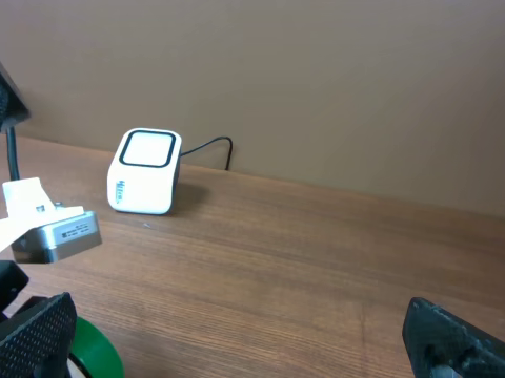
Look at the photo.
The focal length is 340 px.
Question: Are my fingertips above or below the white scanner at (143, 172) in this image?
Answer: The fingertips appear below the white scanner at (143, 172) in the image.

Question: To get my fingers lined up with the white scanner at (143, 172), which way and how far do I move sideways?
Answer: 134 millimetres left, more or less.

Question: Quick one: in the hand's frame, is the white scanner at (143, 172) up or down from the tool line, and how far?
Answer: Move the gripper 103 millimetres down.

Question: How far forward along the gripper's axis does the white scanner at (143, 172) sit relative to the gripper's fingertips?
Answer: Around 359 millimetres forward.

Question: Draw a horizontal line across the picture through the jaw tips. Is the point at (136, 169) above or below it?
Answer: In the picture, the point at (136, 169) is above the jaw tips.

